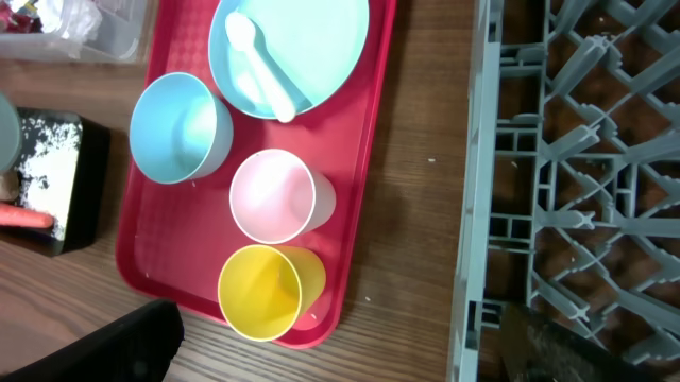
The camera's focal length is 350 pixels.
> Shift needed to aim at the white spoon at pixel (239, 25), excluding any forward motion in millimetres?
110 mm to the left / 80 mm up
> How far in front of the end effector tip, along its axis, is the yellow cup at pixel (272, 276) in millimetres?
About 201 mm
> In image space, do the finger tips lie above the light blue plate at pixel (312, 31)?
Nope
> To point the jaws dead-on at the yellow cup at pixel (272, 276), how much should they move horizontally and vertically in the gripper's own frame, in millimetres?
64 mm to the left / 147 mm down
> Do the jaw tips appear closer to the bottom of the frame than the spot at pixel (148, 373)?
Nope
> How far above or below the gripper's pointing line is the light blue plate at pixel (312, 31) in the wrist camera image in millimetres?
74 mm up
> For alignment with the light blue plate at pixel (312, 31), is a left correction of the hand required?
Yep
